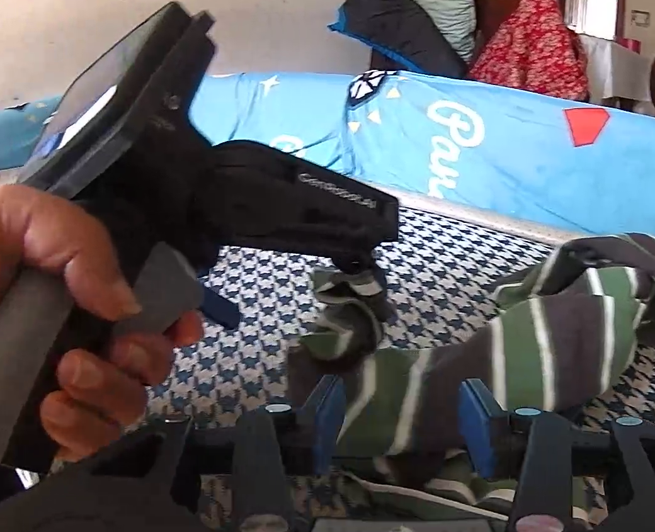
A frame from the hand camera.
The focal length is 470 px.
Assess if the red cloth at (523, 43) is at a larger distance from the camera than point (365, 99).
yes
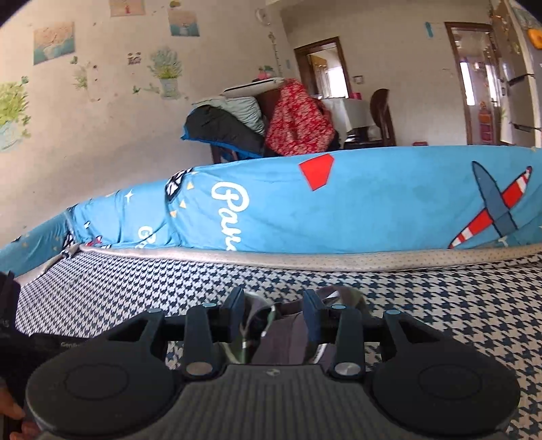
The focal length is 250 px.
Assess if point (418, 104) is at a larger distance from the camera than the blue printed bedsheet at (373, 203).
yes
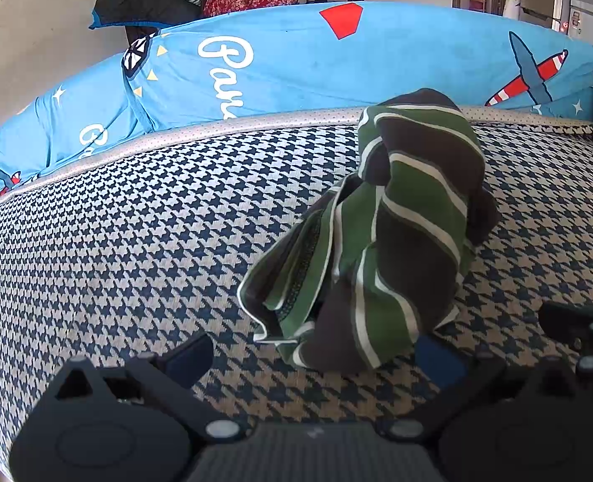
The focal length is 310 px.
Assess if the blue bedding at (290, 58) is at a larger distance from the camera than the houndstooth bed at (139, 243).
yes
